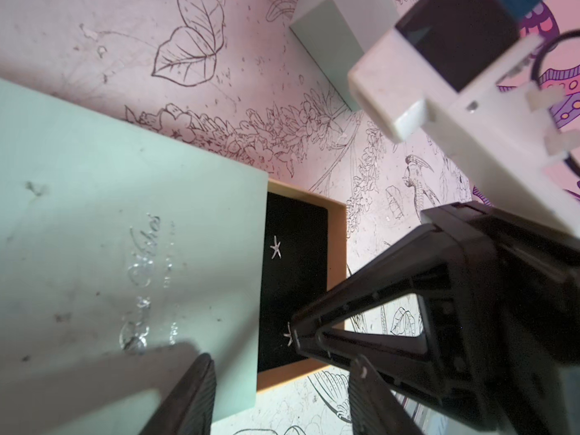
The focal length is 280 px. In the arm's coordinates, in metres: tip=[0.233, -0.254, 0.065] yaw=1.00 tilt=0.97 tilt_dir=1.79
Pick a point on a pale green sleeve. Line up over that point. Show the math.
Pale green sleeve: pixel (93, 250)
Where the gripper would land: (244, 356)
Gap right in the picture ~ -0.054 m
Gap up in the picture ~ 0.038 m
Picture right, in the arm's axes = (cos(yaw), sin(yaw)) = (cos(1.00), sin(1.00)) = (0.540, 0.841)
Picture up, in the arm's axes = (-sin(yaw), cos(yaw)) = (-0.841, 0.540)
Move = gap right * picture right + gap up * picture up = -0.054 * (0.540, 0.841) + 0.038 * (-0.841, 0.540) = (-0.061, -0.025) m
Target = tip + move = (0.233, -0.254) + (-0.061, -0.025) = (0.172, -0.279) m
Distance to move = sqrt((-0.061)**2 + (-0.025)**2) = 0.066 m
Already lined up (within 0.02 m)? 0.066 >= 0.02, so no
